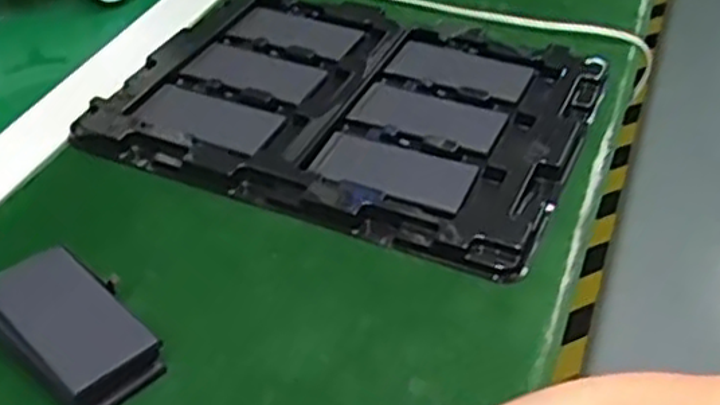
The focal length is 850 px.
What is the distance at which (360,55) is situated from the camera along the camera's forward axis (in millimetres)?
630

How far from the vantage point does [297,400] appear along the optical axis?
0.364 metres

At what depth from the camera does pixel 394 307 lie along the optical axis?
0.415 meters

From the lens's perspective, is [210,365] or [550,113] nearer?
[210,365]

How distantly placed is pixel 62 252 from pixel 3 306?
40 mm

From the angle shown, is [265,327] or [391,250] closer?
[265,327]

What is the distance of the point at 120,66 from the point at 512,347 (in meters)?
0.332

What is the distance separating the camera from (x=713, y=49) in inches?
11.01

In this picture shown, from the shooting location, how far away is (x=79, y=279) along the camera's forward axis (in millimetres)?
388

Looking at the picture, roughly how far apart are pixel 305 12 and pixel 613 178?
12.36 inches

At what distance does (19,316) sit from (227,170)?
15.5 cm

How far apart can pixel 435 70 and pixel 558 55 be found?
89mm

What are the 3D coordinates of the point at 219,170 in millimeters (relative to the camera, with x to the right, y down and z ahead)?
(-81, -19, 485)

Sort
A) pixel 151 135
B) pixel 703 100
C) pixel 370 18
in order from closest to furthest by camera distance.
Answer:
pixel 703 100 < pixel 151 135 < pixel 370 18

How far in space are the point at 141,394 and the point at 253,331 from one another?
5.9cm

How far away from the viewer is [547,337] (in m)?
0.399

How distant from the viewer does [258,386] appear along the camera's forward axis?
0.368m

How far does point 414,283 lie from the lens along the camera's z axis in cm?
42.8

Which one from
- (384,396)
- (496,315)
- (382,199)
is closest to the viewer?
(384,396)

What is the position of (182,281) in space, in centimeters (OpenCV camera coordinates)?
(-8.9, 4.0, 41.8)

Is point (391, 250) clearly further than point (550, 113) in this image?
No

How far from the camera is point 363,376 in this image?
378 mm

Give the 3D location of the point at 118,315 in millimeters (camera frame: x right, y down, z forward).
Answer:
(-108, 50, 372)
